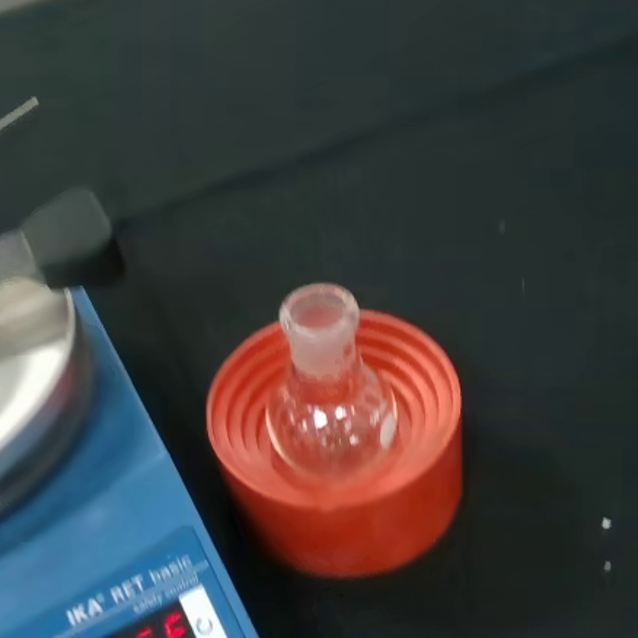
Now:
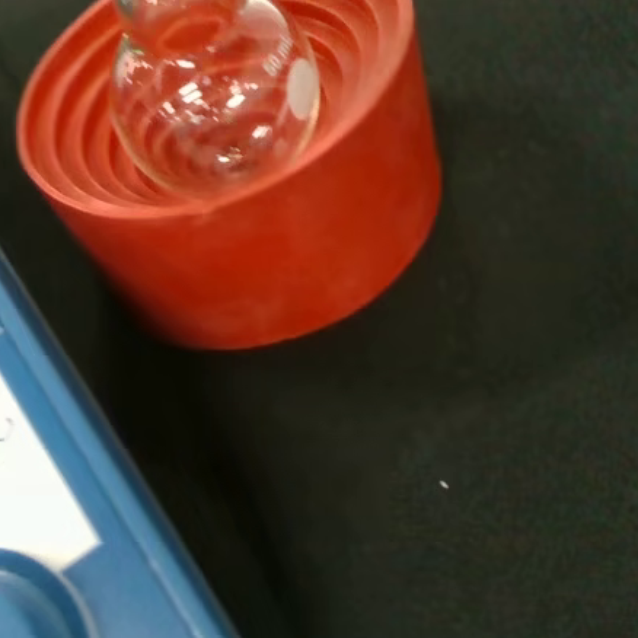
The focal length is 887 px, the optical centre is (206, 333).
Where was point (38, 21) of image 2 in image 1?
[189, 285]
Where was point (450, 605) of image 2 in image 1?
out of view
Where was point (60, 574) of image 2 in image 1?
out of view
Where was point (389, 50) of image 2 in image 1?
[445, 424]
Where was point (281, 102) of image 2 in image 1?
[376, 440]
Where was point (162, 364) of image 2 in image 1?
[271, 576]
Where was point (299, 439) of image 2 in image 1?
out of view
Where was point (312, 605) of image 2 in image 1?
out of view
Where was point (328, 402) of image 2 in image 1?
[379, 626]
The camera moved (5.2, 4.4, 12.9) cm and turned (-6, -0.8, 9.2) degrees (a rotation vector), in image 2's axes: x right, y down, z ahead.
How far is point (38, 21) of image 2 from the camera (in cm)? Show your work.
Match in image 1: (189, 285)
Lens distortion: small
With the camera's turn undone = (189, 285) rotated by (6, 0.8, -9.2) degrees = (186, 194)
Disparity in y = 194 − 21 = 173 px
Pixels from centre = 194 − 333 = -139 px
Depth = (focal length × move down − pixels from centre × move ahead) ÷ disparity = (887 × 4.4 − (-139) × 12.9) ÷ 173 = (3902.8 − (-1793.1)) ÷ 173 = 5695.9 ÷ 173 = 32.9 cm
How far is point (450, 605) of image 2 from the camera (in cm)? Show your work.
Match in image 1: out of view, so can't triangulate
Depth ≈ 16.3 cm
